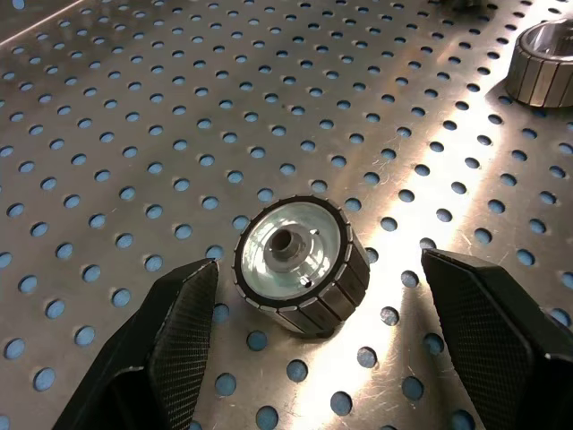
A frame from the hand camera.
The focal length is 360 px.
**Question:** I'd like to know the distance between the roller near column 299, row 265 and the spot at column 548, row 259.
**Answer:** 0.089m

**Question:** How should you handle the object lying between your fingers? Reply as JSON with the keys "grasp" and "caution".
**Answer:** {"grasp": "close both fingers evenly on opposite sides of its ridged outer wall", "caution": "it is round and may roll or tip, so close slowly and check the grip before lifting"}

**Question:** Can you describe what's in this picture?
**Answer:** A round metal part with a ridged dark rim sits between two black gripper fingers on a shiny perforated metal surface, with a similar part near the upper right edge.

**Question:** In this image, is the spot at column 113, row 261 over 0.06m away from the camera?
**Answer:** yes

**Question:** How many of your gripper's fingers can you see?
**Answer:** Two fingers

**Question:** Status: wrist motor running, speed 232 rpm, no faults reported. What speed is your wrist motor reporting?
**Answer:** My wrist motor is reporting a speed of 232 rpm.

